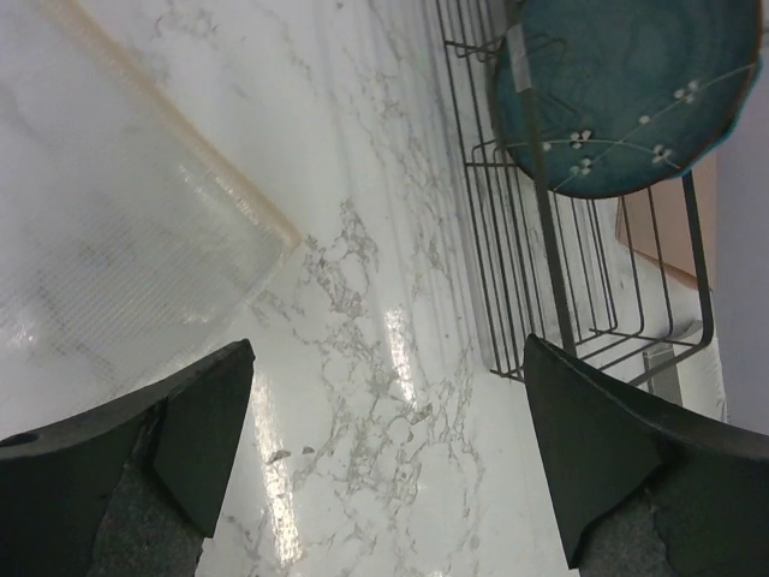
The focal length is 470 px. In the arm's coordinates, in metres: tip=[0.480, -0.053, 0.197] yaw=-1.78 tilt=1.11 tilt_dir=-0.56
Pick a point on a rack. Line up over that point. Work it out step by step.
Rack: at (554, 277)
Going straight down, the gripper lands at: (221, 349)
Offset right in the picture ≈ 0.195 m
Offset up in the picture ≈ 0.051 m
Picture right, in the arm's axes = (cos(yaw), sin(yaw)) = (cos(-1.78), sin(-1.78)) = (-0.208, -0.978)
Picture up, in the arm's axes = (-sin(yaw), cos(yaw)) = (0.978, -0.208)
Move = offset right × picture right + offset up × picture up = 0.195 × (-0.208, -0.978) + 0.051 × (0.978, -0.208) = (0.009, -0.201) m
Target = tip + move = (0.480, -0.053) + (0.009, -0.201) = (0.489, -0.254) m
Length of the move = √(0.009² + (-0.201)²) = 0.201 m
Already lined up (within 0.02 m)? 0.201 ≥ 0.02, so no
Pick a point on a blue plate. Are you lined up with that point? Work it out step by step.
Blue plate: at (642, 83)
Going straight down, the gripper lands at: (221, 349)
Offset right in the picture ≈ 0.296 m
Offset up in the picture ≈ 0.219 m
Picture right, in the arm's axes = (cos(yaw), sin(yaw)) = (cos(-1.78), sin(-1.78)) = (-0.208, -0.978)
Picture up, in the arm's axes = (-sin(yaw), cos(yaw)) = (0.978, -0.208)
Move = offset right × picture right + offset up × picture up = 0.296 × (-0.208, -0.978) + 0.219 × (0.978, -0.208) = (0.153, -0.335) m
Target = tip + move = (0.480, -0.053) + (0.153, -0.335) = (0.633, -0.388) m
Length of the move = √(0.153² + (-0.335)²) = 0.368 m
Lined up (within 0.02 m)? 0.368 ≥ 0.02, so no
